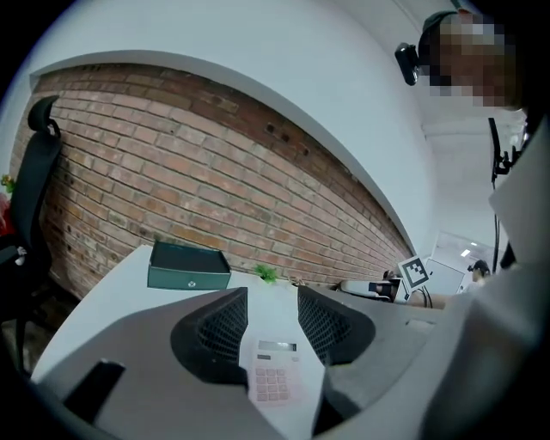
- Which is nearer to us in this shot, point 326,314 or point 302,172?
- point 326,314
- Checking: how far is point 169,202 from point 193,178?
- about 5.2 inches
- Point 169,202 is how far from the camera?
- about 16.5 inches
